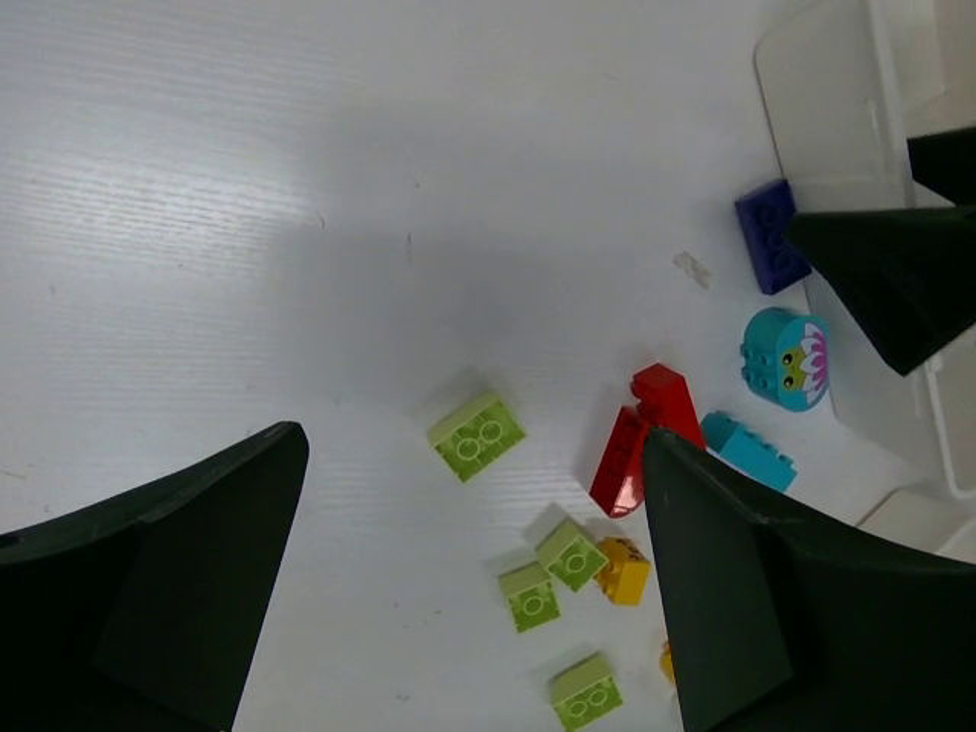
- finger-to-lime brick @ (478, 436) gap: 19.1 centimeters
